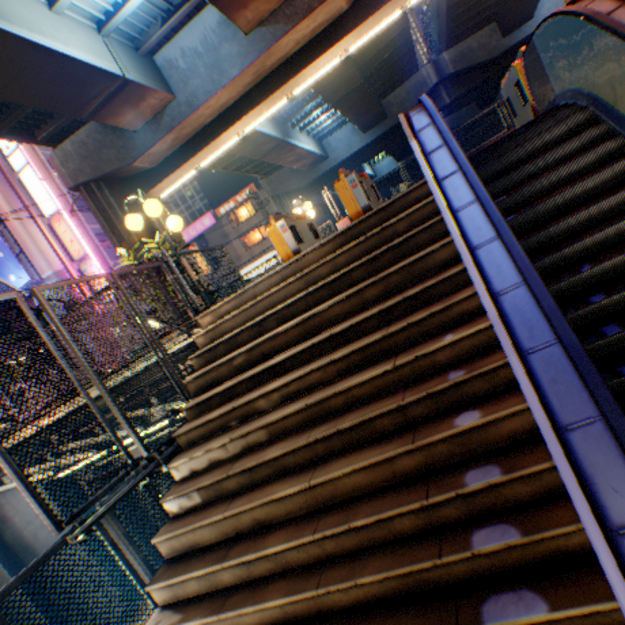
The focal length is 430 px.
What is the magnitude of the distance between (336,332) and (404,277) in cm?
97

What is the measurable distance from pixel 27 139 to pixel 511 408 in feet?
65.1

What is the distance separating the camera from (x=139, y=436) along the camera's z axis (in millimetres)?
5272

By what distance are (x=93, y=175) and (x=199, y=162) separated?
4.16 metres

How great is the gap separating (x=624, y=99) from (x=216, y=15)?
1498cm

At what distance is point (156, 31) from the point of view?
51.2ft

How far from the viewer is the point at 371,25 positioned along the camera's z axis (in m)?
16.2

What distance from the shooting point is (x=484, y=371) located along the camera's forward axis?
3.43 meters

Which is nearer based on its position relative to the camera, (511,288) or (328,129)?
(511,288)

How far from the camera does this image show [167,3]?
15.0 meters

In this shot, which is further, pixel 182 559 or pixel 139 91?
pixel 139 91

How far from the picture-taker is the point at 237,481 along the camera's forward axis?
4.42 meters

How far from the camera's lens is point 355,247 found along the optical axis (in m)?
5.71

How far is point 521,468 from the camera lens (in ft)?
9.22

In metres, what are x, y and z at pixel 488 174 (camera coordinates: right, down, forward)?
(2.23, -1.70, 5.61)

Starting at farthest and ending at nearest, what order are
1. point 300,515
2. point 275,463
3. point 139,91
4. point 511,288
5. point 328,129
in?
1. point 328,129
2. point 139,91
3. point 275,463
4. point 300,515
5. point 511,288

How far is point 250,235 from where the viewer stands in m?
54.4

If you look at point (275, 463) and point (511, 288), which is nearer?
point (511, 288)

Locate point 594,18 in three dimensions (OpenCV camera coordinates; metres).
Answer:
(2.72, -2.79, 4.40)

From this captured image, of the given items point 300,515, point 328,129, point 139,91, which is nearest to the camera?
point 300,515

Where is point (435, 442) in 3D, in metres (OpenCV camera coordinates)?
(0.98, 1.04, 3.32)

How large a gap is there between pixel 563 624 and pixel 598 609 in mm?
230

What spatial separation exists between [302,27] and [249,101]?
325cm
